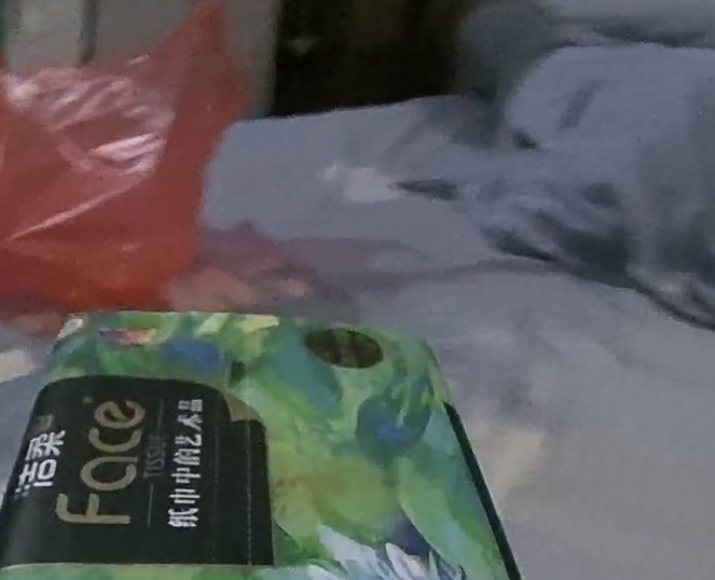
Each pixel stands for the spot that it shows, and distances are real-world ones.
Between point column 73, row 159 and point column 676, row 71, the distance is 54.5 cm.
The camera depth at point column 533, row 451 is 47.0 cm.
Point column 676, row 71 sits 72.0 cm from the camera.
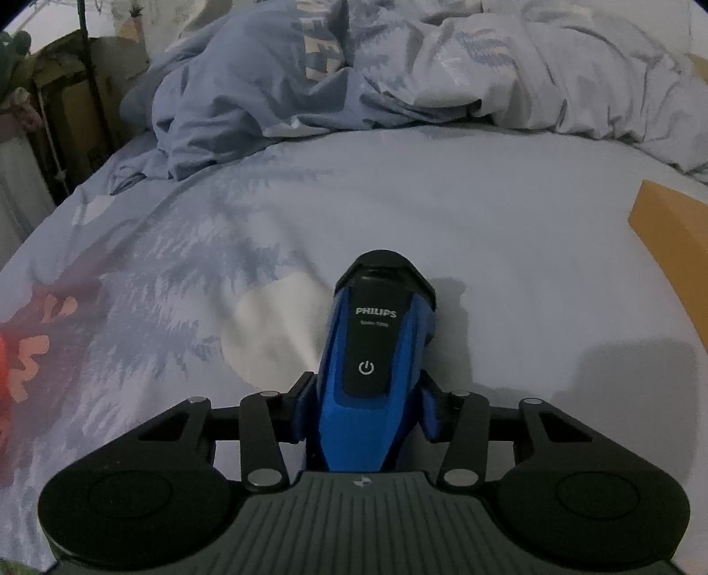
Between point column 436, row 411 and point column 307, row 346, the distance is 7.9 cm.
The camera depth at point column 345, row 41 is 39.8 cm.
Point column 107, row 134 sits 68.2 cm from the camera.
